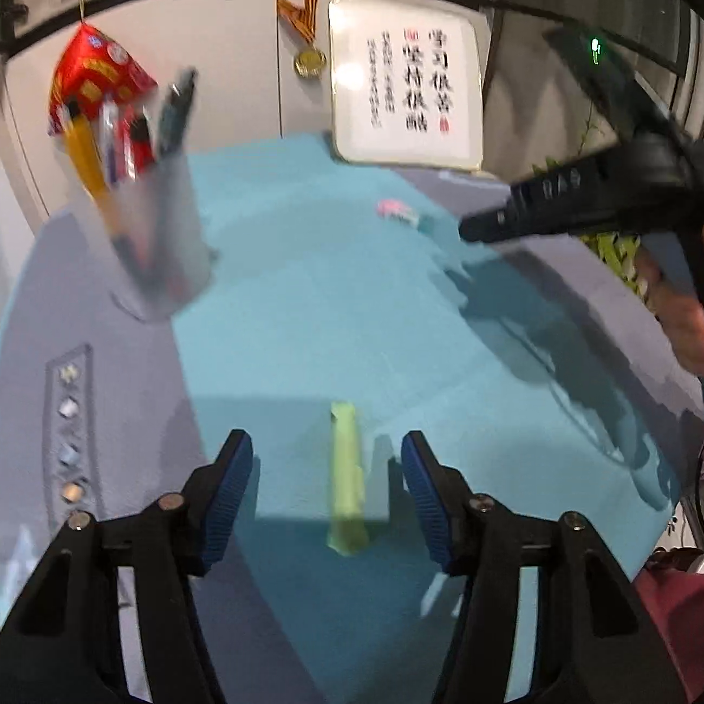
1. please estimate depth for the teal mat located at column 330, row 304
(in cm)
21.0 cm
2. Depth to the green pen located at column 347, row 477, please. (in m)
0.137 m
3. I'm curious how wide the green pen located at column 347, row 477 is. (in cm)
1.5 cm
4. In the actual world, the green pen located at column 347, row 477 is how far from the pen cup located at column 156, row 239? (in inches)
5.8 in
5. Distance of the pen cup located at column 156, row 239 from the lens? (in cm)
14.5 cm
